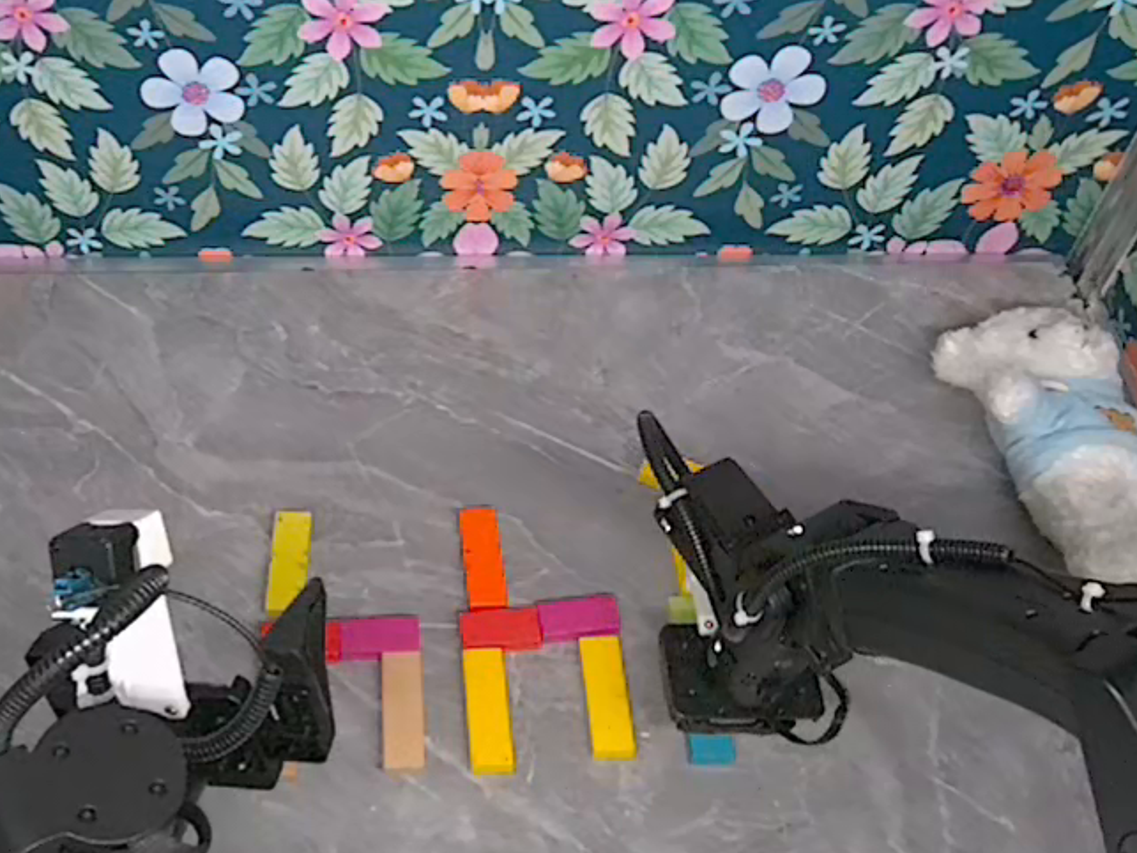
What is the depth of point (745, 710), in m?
0.84
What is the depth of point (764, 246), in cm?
126.2
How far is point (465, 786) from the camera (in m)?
0.91
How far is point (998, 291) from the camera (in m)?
1.21
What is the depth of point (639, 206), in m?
1.22
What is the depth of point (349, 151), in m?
1.17
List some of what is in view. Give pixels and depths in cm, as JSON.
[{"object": "long yellow block", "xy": [292, 542], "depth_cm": 102.5}, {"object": "natural wood block", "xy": [405, 675], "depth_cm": 95.3}, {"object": "yellow block", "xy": [485, 675], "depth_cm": 95.2}, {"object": "orange block", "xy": [483, 545], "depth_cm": 102.6}]
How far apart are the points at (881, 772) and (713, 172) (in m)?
0.54
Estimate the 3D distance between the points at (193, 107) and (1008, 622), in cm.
80.0
